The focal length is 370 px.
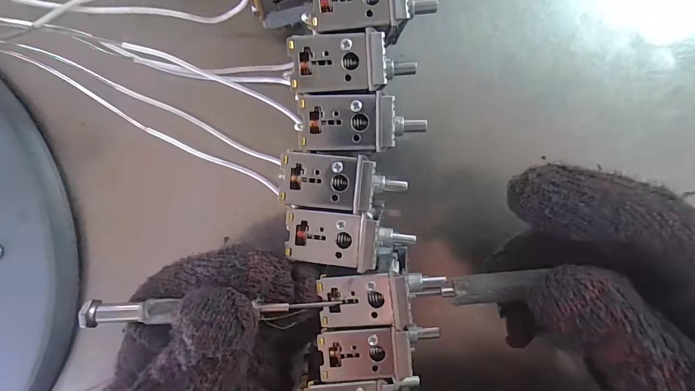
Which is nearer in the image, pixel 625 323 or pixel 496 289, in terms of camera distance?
pixel 625 323

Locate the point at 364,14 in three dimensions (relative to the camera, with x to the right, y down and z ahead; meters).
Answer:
(0.007, -0.071, 0.145)

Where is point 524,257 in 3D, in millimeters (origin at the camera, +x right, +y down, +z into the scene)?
(70, 25, 148)

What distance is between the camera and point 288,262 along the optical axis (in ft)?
0.512

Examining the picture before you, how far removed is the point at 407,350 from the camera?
0.154 meters

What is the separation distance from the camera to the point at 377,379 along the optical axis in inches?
6.20

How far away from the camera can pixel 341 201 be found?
15.1cm

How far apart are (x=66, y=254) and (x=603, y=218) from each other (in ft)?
0.880

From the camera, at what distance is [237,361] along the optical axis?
0.461 ft

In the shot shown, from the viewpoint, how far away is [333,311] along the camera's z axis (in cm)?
15.6

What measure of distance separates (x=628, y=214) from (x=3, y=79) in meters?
0.315

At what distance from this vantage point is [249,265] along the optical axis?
138 millimetres

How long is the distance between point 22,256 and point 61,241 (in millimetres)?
23

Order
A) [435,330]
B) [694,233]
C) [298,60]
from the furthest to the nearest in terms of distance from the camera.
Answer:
[435,330], [298,60], [694,233]

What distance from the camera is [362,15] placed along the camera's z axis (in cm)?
14.5

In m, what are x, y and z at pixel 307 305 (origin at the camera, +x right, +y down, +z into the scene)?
(-0.016, 0.046, 0.154)

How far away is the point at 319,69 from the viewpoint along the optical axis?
0.486 feet

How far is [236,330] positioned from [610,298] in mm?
125

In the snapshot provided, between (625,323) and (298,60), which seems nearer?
(625,323)

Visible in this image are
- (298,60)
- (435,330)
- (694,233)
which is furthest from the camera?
(435,330)

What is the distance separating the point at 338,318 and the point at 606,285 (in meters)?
0.097

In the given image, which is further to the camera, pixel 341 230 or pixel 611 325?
pixel 341 230
